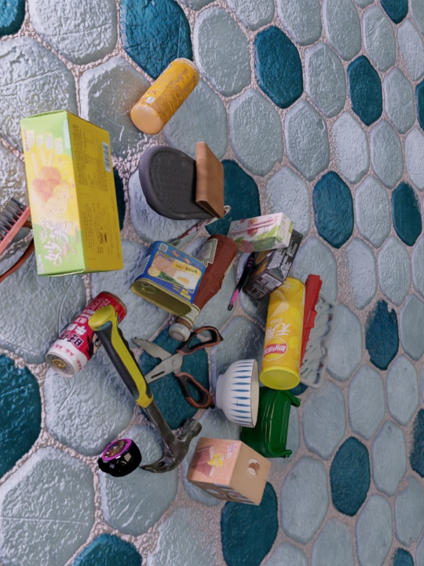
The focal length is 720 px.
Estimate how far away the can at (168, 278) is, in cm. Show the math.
Edge pixels: (131, 284), (191, 312)
Real span across the line of sight ≈ 10.6 cm
Span in the image = √((191 − 131)² + (312 − 284)²) = 66 px
Distance from the camera = focal length × real span / span in the image = 720 × 10.6 / 66 = 115.6 cm
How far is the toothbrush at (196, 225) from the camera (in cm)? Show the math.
Edge pixels: (170, 244), (231, 206)
Real span across the line of sight ≈ 12.6 cm
Span in the image = √((231 − 170)² + (244 − 206)²) = 72 px
Distance from the camera = focal length × real span / span in the image = 720 × 12.6 / 72 = 126.0 cm
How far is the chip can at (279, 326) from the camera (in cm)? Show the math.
Edge pixels: (287, 277), (279, 389)
Real span across the line of sight ≈ 20.7 cm
Span in the image = √((287 − 279)² + (389 − 277)²) = 112 px
Distance from the camera = focal length × real span / span in the image = 720 × 20.7 / 112 = 133.1 cm
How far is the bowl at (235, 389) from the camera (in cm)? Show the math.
Edge pixels: (244, 359), (242, 426)
Real span across the line of sight ≈ 11.6 cm
Span in the image = √((244 − 242)² + (426 − 359)²) = 67 px
Distance from the camera = focal length × real span / span in the image = 720 × 11.6 / 67 = 124.7 cm
